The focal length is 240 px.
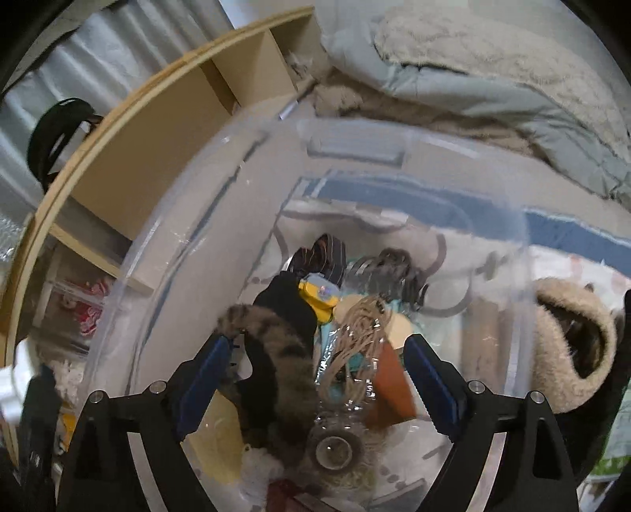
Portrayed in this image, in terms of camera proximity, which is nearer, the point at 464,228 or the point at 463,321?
the point at 463,321

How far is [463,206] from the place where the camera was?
0.33 meters

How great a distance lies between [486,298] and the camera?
0.25m

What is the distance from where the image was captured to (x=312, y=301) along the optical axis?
0.26 meters

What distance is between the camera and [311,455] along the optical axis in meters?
0.16

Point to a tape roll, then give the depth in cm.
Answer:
[329, 446], 15.8 cm

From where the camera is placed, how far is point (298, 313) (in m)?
0.21

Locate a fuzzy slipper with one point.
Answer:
(568, 345)

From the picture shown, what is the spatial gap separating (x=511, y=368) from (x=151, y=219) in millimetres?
783

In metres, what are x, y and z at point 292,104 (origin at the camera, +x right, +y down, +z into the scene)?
(-0.075, -0.497, 0.604)

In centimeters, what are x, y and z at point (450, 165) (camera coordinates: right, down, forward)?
(25.2, -20.1, 38.1)

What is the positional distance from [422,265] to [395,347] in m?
0.13

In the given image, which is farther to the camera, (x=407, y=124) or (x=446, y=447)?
(x=407, y=124)

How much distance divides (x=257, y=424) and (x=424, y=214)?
34.3 centimetres

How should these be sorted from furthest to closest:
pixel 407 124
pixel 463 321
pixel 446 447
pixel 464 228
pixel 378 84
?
pixel 407 124
pixel 378 84
pixel 464 228
pixel 463 321
pixel 446 447

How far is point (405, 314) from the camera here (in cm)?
24.6

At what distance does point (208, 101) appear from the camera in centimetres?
60.2

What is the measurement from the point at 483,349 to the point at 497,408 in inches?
7.99

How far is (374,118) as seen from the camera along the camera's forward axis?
0.49m
